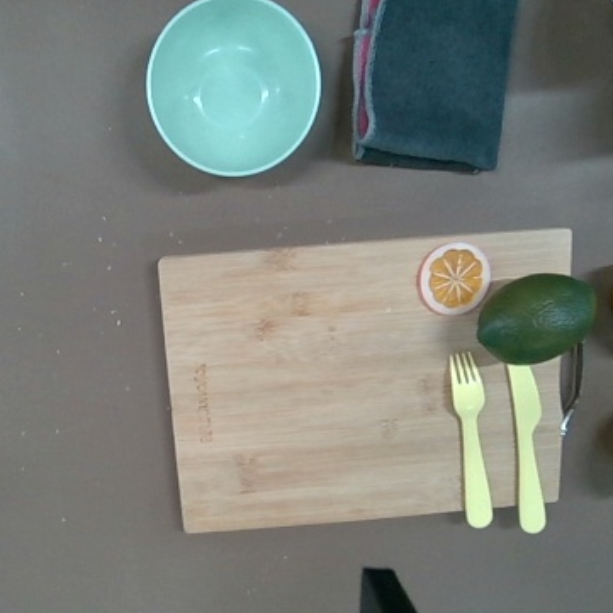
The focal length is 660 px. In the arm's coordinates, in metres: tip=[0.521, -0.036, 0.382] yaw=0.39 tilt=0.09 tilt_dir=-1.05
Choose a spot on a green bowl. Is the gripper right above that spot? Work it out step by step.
Green bowl: pixel (233, 85)
Where the gripper would land: (192, 325)
Gap right in the picture: about 0.034 m
Gap up in the picture: about 0.183 m
Picture right, in the arm's axes = (cos(yaw), sin(yaw)) = (cos(0.39), sin(0.39)) = (0.925, 0.380)
Picture up, in the arm's axes = (-sin(yaw), cos(yaw)) = (-0.380, 0.925)
Move = gap right * picture right + gap up * picture up = 0.034 * (0.925, 0.380) + 0.183 * (-0.380, 0.925) = (-0.038, 0.182) m
Target = tip + move = (0.521, -0.036) + (-0.038, 0.182) = (0.483, 0.146) m
Distance to move = sqrt((-0.038)^2 + 0.182^2) = 0.186 m
Lined up (within 0.02 m)? 0.186 >= 0.02, so no
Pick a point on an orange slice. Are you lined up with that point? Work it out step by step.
Orange slice: pixel (455, 272)
Where the gripper would land: (192, 325)
Gap right in the picture: about 0.210 m
Gap up in the picture: about 0.040 m
Picture right, in the arm's axes = (cos(yaw), sin(yaw)) = (cos(0.39), sin(0.39)) = (0.925, 0.380)
Picture up, in the arm's axes = (-sin(yaw), cos(yaw)) = (-0.380, 0.925)
Move = gap right * picture right + gap up * picture up = 0.210 * (0.925, 0.380) + 0.040 * (-0.380, 0.925) = (0.179, 0.117) m
Target = tip + move = (0.521, -0.036) + (0.179, 0.117) = (0.700, 0.081) m
Distance to move = sqrt(0.179^2 + 0.117^2) = 0.214 m
Lined up (within 0.02 m)? 0.214 >= 0.02, so no
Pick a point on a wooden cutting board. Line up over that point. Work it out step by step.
Wooden cutting board: pixel (311, 410)
Where the gripper would land: (192, 325)
Gap right in the picture: about 0.097 m
Gap up in the picture: about -0.074 m
Picture right, in the arm's axes = (cos(yaw), sin(yaw)) = (cos(0.39), sin(0.39)) = (0.925, 0.380)
Picture up, in the arm's axes = (-sin(yaw), cos(yaw)) = (-0.380, 0.925)
Move = gap right * picture right + gap up * picture up = 0.097 * (0.925, 0.380) + (-0.074) * (-0.380, 0.925) = (0.118, -0.032) m
Target = tip + move = (0.521, -0.036) + (0.118, -0.032) = (0.639, -0.068) m
Distance to move = sqrt(0.118^2 + (-0.032)^2) = 0.122 m
Lined up before the move (within 0.02 m)? 0.122 >= 0.02, so no
